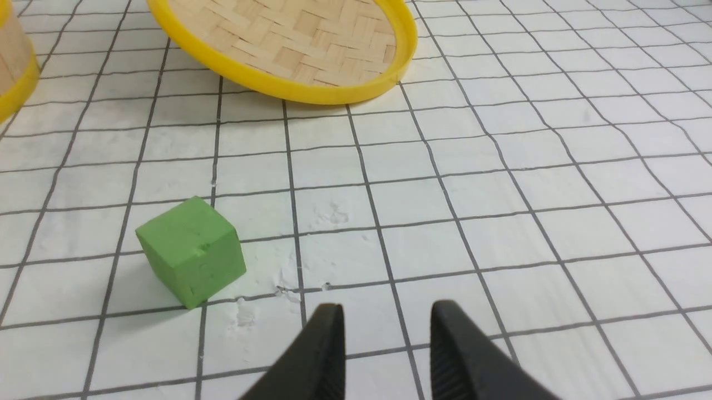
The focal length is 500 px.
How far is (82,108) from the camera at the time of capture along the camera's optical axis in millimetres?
373

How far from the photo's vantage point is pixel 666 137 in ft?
1.200

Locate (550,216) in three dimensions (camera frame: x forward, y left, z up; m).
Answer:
(0.304, -0.111, -0.005)

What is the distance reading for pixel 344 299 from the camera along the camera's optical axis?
0.840 ft

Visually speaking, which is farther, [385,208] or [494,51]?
[494,51]

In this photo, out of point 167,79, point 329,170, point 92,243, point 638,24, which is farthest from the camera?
point 638,24

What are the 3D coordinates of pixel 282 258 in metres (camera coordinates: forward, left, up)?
(0.275, 0.046, -0.027)

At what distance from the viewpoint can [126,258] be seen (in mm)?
271

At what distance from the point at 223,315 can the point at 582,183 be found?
0.234 meters

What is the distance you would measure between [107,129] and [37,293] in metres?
0.142

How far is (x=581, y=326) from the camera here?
0.817 ft

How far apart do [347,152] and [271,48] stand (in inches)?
4.75

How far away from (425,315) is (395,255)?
4.1cm

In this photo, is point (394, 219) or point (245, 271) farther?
point (394, 219)

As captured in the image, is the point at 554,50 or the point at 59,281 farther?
the point at 554,50

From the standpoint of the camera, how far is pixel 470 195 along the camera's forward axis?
0.315 m

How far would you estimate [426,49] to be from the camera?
453 mm

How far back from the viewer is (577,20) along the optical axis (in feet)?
1.660

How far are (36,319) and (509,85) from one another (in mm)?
357

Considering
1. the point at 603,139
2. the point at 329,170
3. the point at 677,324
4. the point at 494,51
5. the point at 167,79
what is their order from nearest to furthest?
the point at 677,324
the point at 329,170
the point at 603,139
the point at 167,79
the point at 494,51

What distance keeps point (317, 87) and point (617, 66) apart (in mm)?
267

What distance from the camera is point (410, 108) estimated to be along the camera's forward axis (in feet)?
1.261

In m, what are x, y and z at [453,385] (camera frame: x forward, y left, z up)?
(0.096, -0.016, -0.033)
